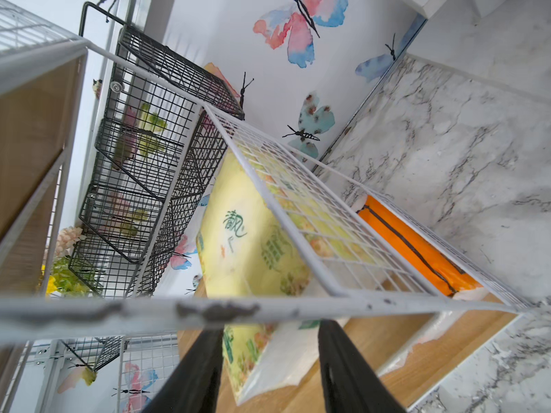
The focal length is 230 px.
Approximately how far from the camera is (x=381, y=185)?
1.312 ft

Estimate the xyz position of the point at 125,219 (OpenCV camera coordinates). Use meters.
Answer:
(-0.302, 0.025, 0.448)

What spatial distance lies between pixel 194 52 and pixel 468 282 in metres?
0.425

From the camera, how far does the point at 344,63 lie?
41.8 centimetres

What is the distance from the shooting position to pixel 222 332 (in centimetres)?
9.7

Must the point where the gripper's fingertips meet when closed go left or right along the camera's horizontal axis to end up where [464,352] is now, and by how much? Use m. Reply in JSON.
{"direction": "right", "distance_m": 0.217}

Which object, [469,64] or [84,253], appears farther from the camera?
[84,253]

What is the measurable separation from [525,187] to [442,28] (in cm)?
25.1

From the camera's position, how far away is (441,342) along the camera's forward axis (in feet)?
0.947

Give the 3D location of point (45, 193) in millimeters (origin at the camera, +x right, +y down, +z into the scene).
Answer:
(-151, -8, 144)

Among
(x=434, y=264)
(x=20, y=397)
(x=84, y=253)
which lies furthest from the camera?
(x=20, y=397)

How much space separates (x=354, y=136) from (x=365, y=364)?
1.465 ft

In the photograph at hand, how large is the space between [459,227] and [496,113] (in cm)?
14.1

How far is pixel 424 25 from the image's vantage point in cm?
38.2

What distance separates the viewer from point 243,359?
0.362 feet

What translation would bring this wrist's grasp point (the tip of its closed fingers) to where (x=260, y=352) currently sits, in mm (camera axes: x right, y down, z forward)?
(-3, 10, 7)

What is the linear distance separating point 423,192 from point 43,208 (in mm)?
423

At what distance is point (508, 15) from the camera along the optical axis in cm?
30.2

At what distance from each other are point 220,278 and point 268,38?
0.357 meters

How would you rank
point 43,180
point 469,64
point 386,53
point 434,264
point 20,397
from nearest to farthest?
point 43,180 < point 434,264 < point 469,64 < point 386,53 < point 20,397

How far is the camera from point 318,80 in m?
0.422

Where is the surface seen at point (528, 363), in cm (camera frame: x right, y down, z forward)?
(25.3, 14.8, 24.5)

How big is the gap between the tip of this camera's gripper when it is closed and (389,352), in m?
0.062

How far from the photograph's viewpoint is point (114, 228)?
0.440 m

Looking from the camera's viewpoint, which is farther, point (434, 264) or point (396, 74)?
point (396, 74)

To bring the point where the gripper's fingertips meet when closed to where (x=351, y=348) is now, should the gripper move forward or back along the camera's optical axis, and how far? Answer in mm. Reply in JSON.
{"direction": "back", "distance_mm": 18}

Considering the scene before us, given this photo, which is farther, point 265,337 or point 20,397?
point 20,397
